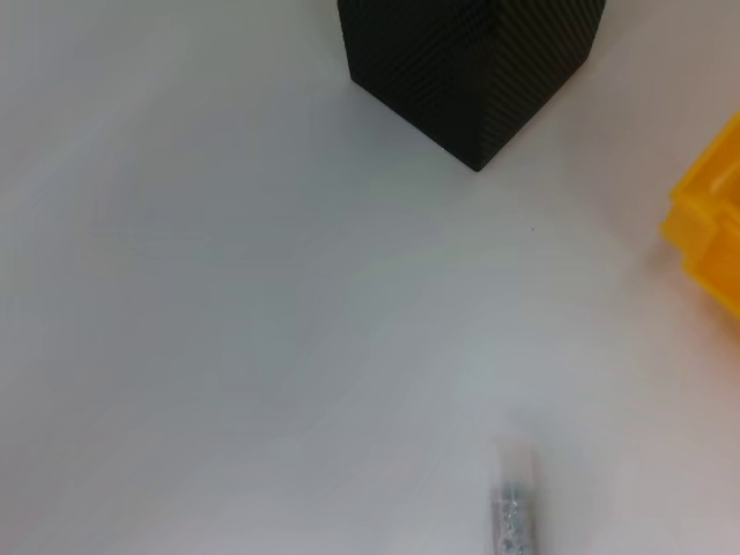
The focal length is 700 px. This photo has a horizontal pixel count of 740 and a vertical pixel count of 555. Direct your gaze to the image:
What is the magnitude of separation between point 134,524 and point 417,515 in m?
0.098

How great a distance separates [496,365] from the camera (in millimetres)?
253

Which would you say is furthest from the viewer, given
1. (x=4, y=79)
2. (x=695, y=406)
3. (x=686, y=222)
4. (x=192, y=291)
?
(x=4, y=79)

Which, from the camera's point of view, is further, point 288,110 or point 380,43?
point 288,110

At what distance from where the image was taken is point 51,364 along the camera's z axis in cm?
26.8

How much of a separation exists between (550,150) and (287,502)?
16.7 cm

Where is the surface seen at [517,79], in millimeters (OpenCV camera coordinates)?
(49, -70, 245)

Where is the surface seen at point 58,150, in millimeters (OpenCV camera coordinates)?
(-136, -54, 300)

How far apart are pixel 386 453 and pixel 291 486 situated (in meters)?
0.035

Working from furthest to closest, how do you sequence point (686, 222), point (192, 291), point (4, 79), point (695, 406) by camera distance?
point (4, 79), point (192, 291), point (695, 406), point (686, 222)

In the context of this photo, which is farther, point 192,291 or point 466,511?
point 192,291

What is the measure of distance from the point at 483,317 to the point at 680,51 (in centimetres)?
14.1

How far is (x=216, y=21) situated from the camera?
317 mm

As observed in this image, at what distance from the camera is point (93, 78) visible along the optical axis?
31.2 centimetres

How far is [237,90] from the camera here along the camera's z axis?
303 mm

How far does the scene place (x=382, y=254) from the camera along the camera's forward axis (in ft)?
0.892

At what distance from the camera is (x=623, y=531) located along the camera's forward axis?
9.12 inches

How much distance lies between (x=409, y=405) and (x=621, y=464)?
0.243 feet

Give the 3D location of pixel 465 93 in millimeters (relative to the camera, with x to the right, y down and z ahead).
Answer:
(30, -64, 243)

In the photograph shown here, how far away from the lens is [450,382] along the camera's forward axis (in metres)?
0.253

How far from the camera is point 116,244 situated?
28.3 cm

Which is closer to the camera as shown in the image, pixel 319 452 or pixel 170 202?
pixel 319 452

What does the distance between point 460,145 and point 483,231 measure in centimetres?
3.5
